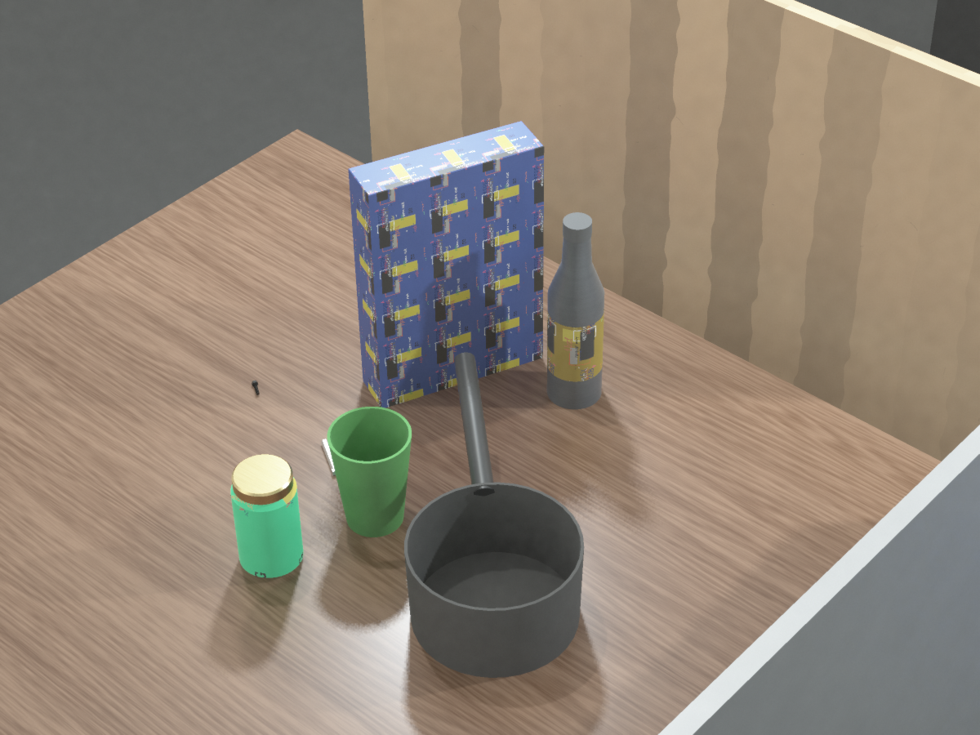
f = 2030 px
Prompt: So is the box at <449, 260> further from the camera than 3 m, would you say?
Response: No

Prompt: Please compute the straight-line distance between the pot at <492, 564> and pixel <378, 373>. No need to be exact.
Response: They're about 0.3 m apart.

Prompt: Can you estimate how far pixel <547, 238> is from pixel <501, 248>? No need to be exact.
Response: Approximately 0.5 m.

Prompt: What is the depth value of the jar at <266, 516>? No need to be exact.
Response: Maybe 2.0 m.

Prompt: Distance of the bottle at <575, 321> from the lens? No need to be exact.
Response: The depth is 2.1 m.

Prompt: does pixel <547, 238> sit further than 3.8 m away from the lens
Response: No

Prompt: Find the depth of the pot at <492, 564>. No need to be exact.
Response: Depth: 2.0 m.

